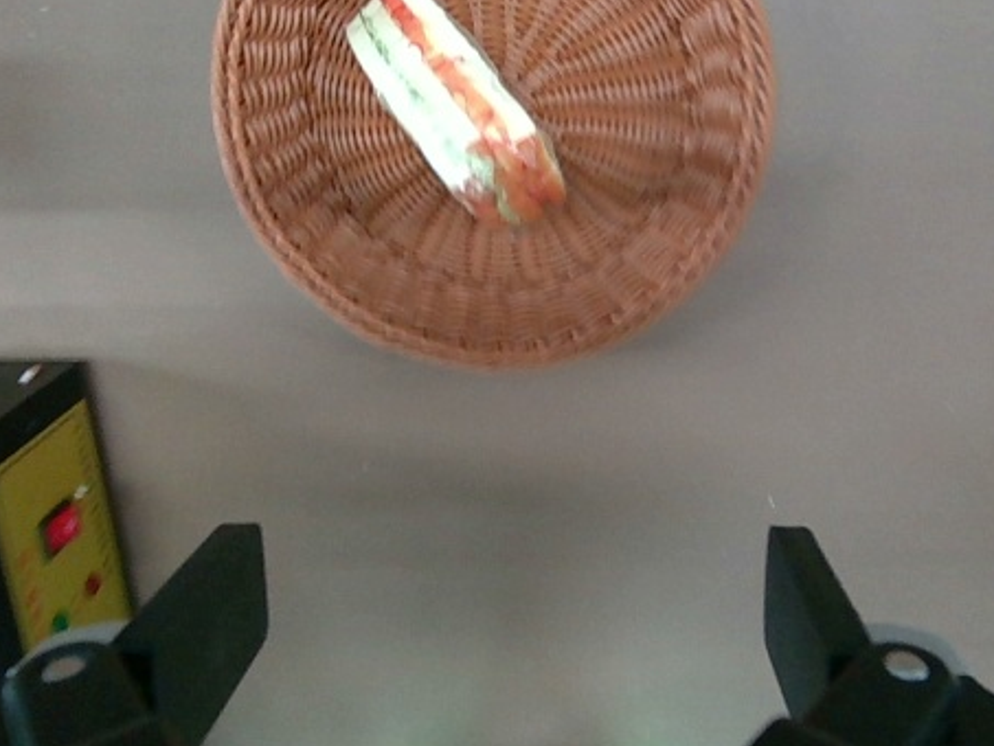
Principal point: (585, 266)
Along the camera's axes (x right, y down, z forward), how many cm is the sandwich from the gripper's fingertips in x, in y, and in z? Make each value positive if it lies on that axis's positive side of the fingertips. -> (-4.9, -13.2, 23.4)
